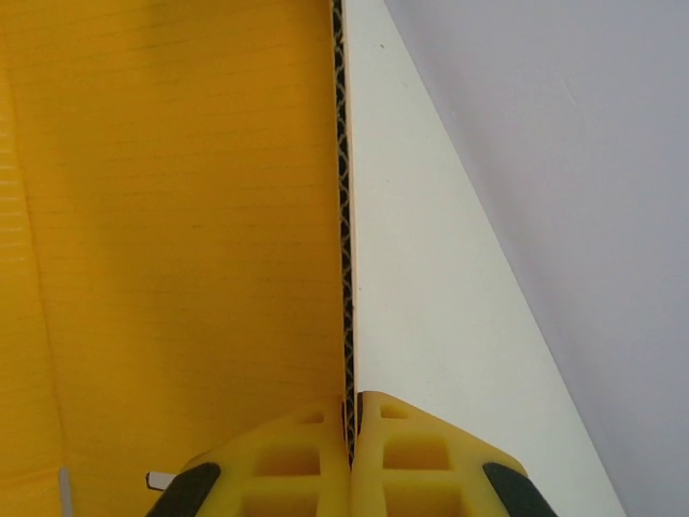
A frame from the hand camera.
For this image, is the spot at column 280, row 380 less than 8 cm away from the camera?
no
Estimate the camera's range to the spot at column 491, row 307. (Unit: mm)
423
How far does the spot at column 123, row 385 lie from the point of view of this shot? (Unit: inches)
5
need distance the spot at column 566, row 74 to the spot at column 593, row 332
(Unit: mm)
276
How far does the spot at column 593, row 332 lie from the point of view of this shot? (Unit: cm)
47
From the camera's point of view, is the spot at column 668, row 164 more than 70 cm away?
no
